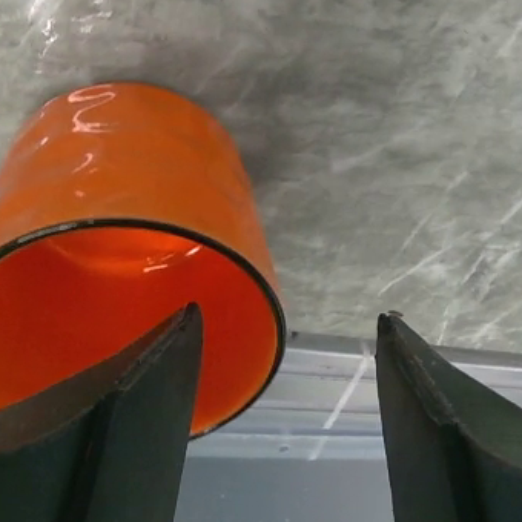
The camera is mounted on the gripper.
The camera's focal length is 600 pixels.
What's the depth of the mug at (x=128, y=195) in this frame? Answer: 14.0 cm
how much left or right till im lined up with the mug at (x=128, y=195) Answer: left by 3.7 cm
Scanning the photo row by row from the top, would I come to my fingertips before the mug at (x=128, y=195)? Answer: no
